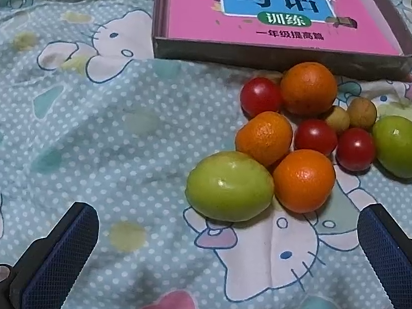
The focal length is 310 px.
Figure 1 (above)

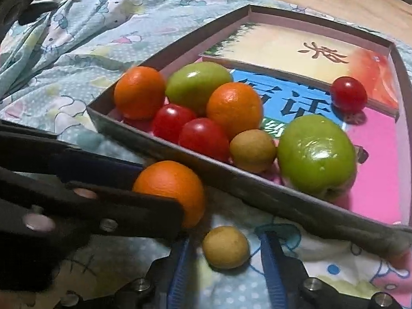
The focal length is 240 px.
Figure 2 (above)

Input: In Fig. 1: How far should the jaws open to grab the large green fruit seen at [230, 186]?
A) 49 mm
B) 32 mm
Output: A
